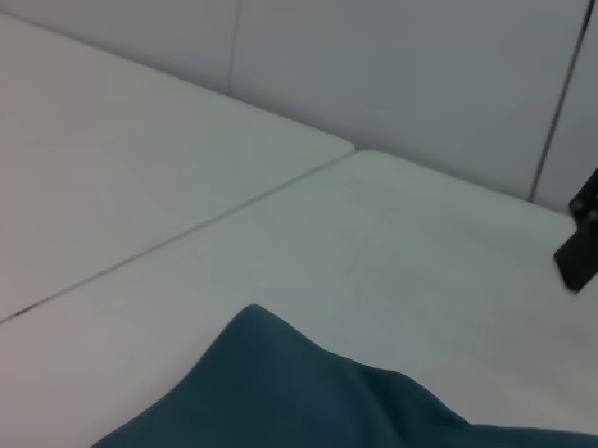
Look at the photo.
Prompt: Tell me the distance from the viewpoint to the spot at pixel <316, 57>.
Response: Around 87.2 cm.

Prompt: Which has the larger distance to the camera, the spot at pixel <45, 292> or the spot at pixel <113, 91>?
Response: The spot at pixel <113, 91>.

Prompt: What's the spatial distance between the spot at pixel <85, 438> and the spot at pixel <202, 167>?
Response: Around 36.6 cm.

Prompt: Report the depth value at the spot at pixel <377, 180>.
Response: Around 76.9 cm.

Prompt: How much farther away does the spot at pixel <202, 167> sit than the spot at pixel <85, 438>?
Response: Around 33.0 cm.

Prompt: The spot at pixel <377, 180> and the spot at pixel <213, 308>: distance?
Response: Around 30.8 cm.

